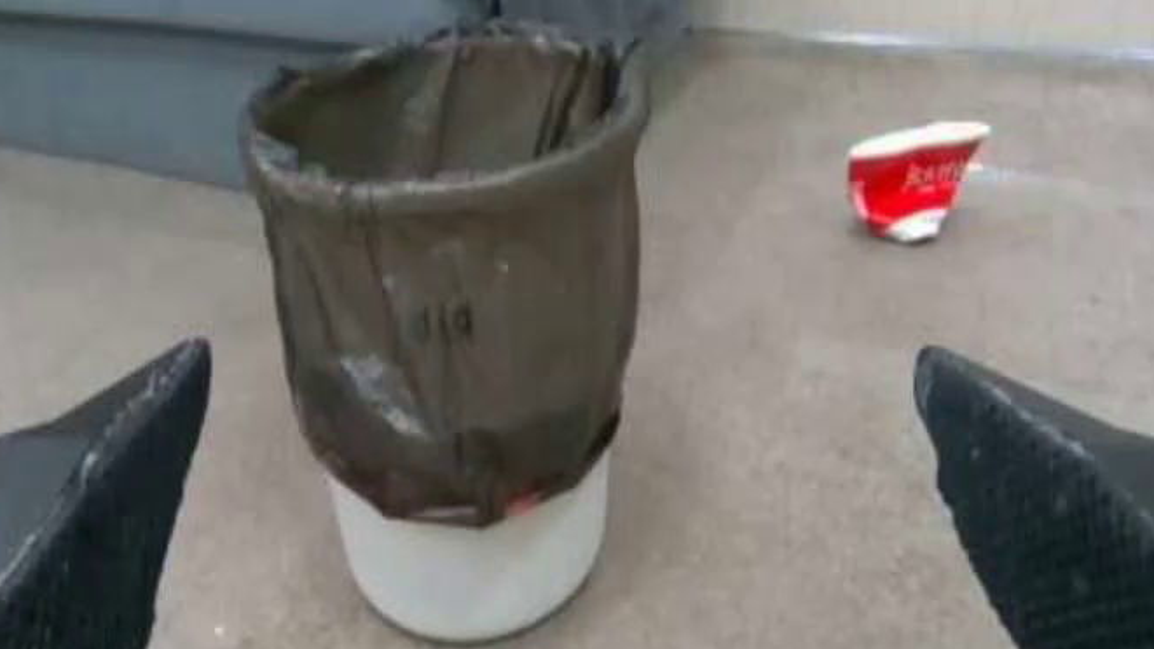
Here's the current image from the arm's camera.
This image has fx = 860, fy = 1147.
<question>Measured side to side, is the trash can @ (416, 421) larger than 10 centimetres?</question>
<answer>Yes</answer>
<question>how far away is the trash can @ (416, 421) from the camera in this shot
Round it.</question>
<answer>47 centimetres</answer>
